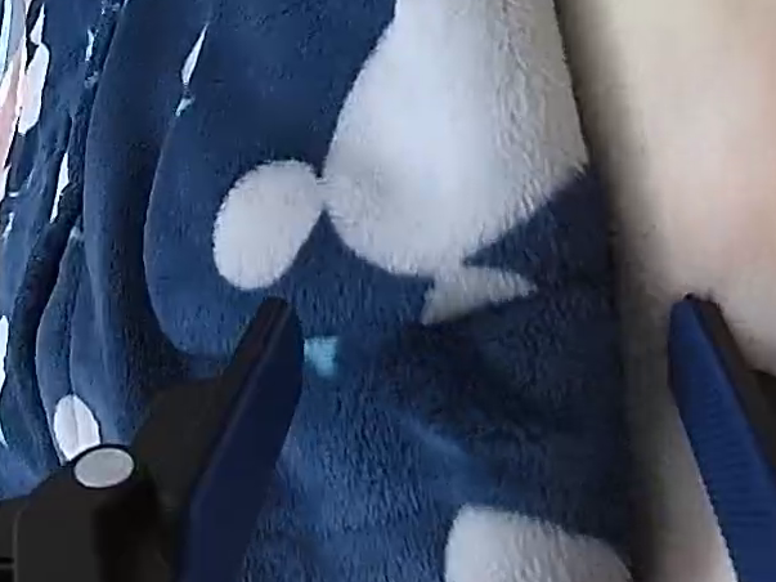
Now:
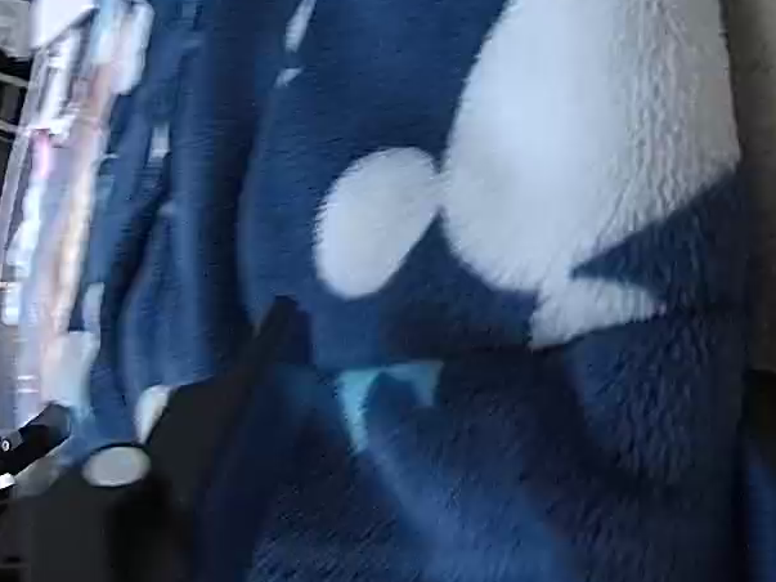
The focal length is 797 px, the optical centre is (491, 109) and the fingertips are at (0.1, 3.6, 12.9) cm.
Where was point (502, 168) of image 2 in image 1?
[383, 175]
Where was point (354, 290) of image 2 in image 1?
[250, 283]
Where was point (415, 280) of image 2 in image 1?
[308, 271]
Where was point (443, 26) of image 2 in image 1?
[321, 57]
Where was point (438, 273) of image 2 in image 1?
[331, 265]
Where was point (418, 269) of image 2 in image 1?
[311, 262]
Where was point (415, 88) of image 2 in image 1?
[297, 110]
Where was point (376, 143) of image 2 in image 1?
[263, 157]
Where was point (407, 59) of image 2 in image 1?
[290, 86]
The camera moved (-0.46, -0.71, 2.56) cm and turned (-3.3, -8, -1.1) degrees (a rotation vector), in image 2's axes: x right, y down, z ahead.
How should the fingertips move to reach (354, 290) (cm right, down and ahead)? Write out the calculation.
Same point in image 1: (250, 283)
Lens distortion: small
Without the rotation = (250, 283) rotated by (3.3, 8, 1.1) degrees = (366, 227)
Shift in y = 227 - 290 = -63 px
Pixels from centre = 227 - 109 = 118 px
Depth = (focal length · move down - pixels from centre · move ahead) / shift = (797 · (-0.71) - 118 · 2.56) / (-63) = (-565.87 - 302.08) / (-63) = -867.95 / (-63) = 13.8 cm
Right of the camera = (x - centre x) · depth / focal length = (354 - 491) · 13.8 / 797 = -2.4 cm
Down from the camera = (y - centre y) · depth / focal length = (290 - 109) · 13.8 / 797 = 3.1 cm
From the fingertips = (right, down, depth) - fingertips = (-2.4, 3.1, 13.8) - (0.1, 3.6, 12.9) = (-2.5, -0.5, 0.9) cm
If I closed now, would that point be between the fingertips? maybe
